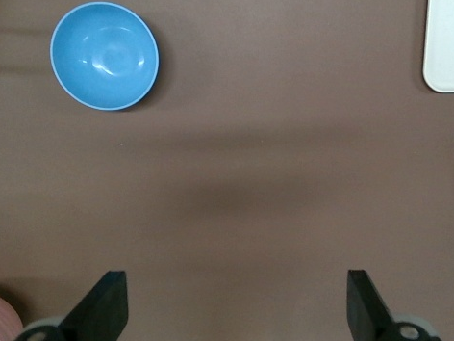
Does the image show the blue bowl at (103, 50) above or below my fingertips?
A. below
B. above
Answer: B
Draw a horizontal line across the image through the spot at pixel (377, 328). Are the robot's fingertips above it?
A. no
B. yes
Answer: B
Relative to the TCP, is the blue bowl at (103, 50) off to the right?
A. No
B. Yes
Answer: A
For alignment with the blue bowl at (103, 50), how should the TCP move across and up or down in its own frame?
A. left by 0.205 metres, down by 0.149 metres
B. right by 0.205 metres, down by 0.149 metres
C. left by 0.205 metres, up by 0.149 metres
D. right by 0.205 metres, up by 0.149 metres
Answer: C
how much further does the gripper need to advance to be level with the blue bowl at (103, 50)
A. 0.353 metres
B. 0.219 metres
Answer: A
